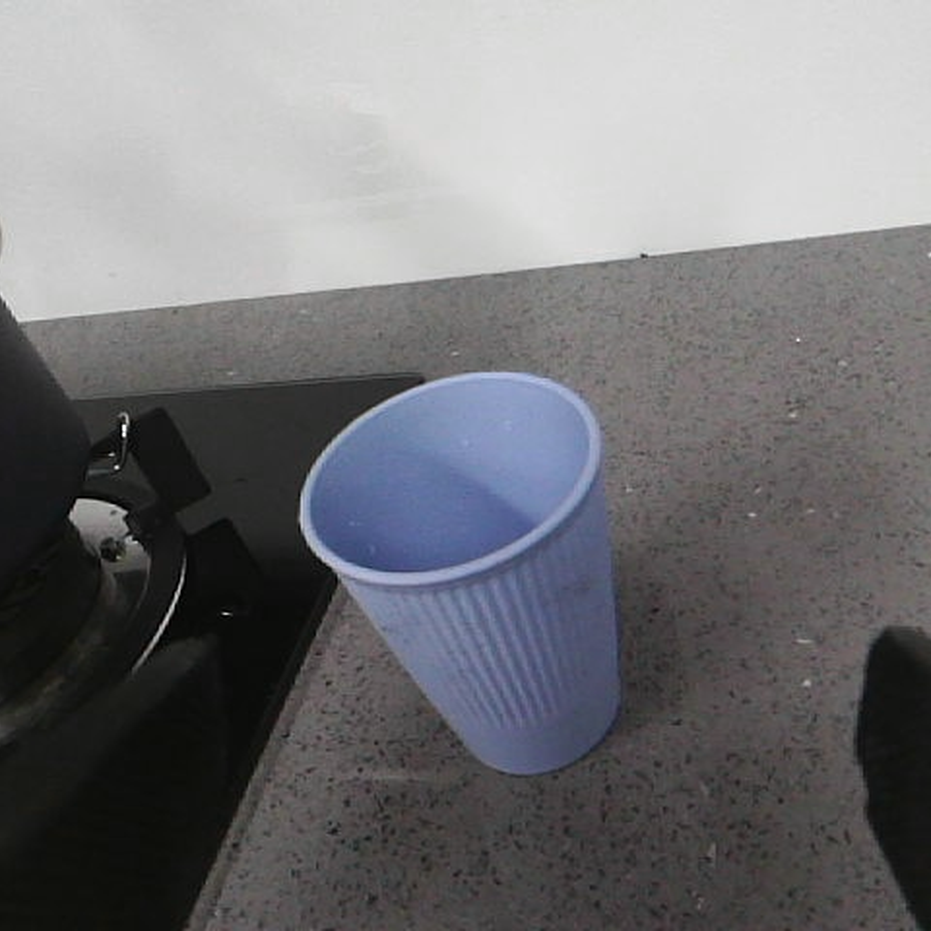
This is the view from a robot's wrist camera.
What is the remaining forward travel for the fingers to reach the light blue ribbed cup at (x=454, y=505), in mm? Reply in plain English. Roughly 175 millimetres.
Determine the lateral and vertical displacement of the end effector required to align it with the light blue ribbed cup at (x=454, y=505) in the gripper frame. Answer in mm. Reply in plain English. Move 28 millimetres left and 52 millimetres down.
